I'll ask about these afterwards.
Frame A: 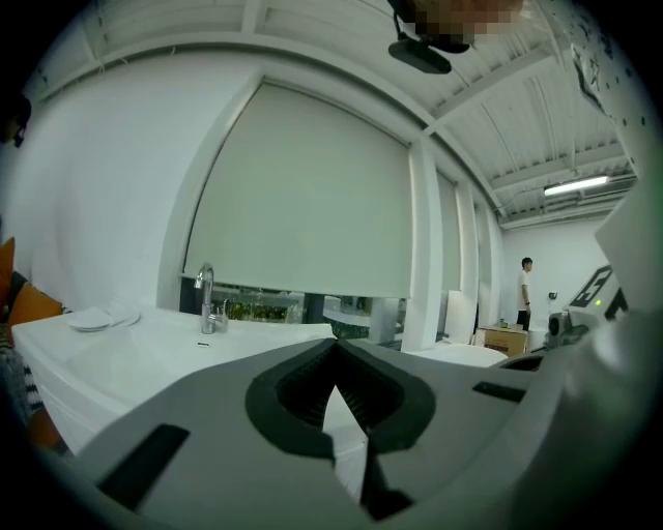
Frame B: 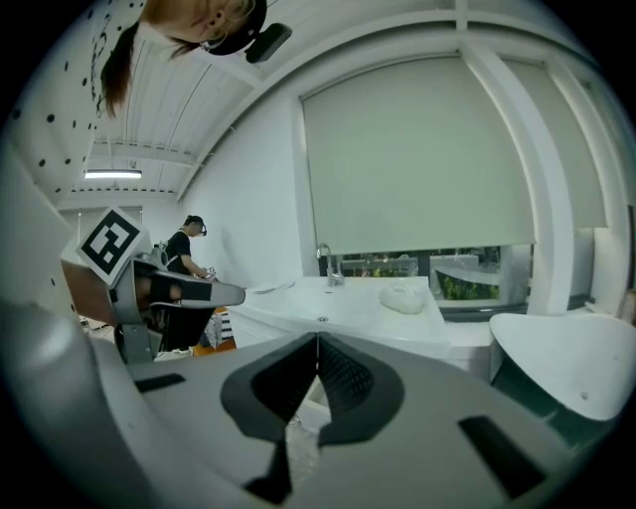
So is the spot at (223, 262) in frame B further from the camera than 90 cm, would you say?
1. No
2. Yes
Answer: 2
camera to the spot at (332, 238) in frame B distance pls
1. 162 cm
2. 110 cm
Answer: 2
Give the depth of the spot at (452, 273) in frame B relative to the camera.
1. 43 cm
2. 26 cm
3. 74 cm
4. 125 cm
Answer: 4
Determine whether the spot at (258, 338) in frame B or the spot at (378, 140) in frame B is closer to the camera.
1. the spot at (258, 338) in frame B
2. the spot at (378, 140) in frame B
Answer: 1
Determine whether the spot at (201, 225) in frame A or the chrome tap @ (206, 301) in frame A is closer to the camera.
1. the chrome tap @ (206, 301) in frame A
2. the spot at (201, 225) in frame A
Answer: 1
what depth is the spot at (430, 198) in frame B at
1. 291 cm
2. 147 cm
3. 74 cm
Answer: 3
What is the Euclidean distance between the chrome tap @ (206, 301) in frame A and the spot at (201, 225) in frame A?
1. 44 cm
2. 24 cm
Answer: 1
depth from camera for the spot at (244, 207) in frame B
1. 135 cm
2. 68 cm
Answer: 1
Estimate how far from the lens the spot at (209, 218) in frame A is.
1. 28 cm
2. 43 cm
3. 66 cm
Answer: 3
